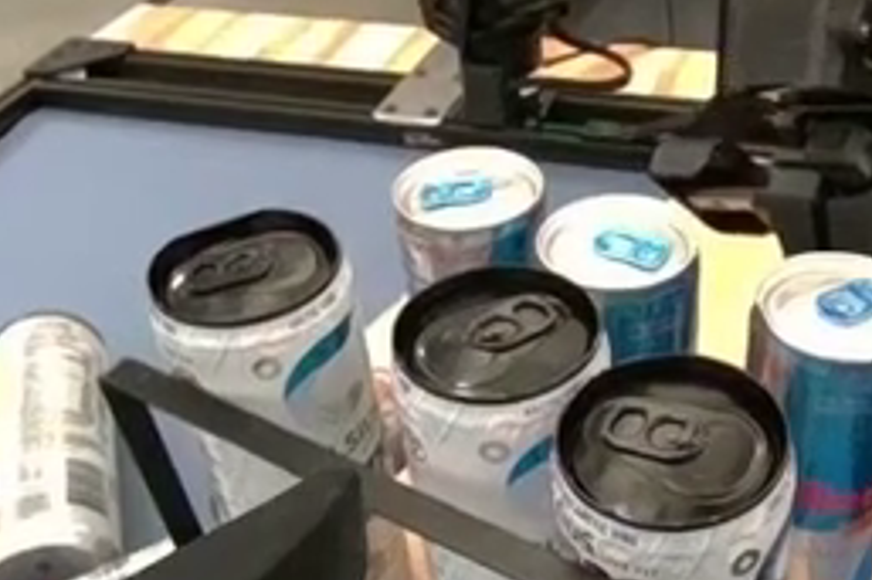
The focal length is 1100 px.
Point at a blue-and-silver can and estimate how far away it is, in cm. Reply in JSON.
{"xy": [473, 188], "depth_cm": 39.1}
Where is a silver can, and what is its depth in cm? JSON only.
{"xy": [493, 334], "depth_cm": 29.8}
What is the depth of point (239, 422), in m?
0.30
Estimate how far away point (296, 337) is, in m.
0.31
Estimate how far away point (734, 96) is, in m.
0.38
